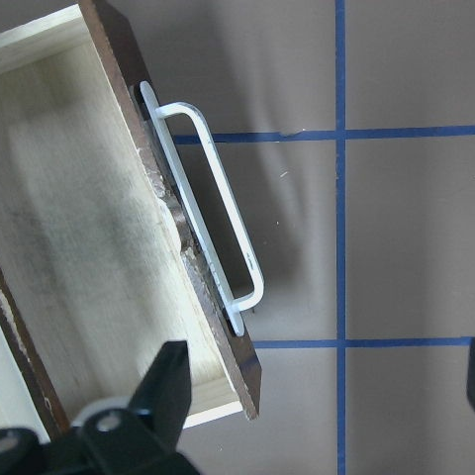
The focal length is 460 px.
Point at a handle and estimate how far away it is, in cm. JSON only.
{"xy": [160, 113], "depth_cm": 32.9}
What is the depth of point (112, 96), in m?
0.39
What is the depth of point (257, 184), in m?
0.50
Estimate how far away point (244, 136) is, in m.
0.49
